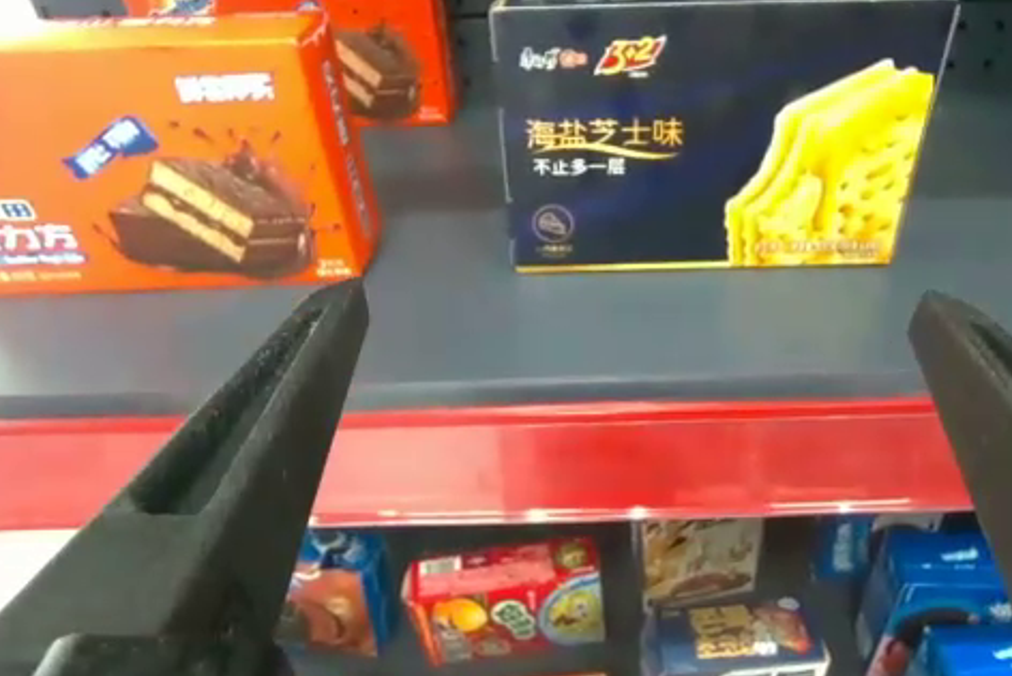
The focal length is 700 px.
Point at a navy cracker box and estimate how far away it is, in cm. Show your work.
Pixel: (725, 131)
Edges: (501, 131), (927, 120)
Size in pixels = √((927 - 501)² + (131 - 120)²) = 426 px
Real size ≈ 15.8 cm
Depth = focal length · real size / size in pixels = 700 · 15.8 / 426 = 26.0 cm
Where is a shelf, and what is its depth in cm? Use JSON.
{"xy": [607, 331], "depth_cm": 26.6}
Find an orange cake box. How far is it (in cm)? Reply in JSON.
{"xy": [134, 153], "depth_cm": 26.2}
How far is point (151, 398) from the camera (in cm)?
24.9
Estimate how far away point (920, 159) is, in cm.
39.3
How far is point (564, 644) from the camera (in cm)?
60.7
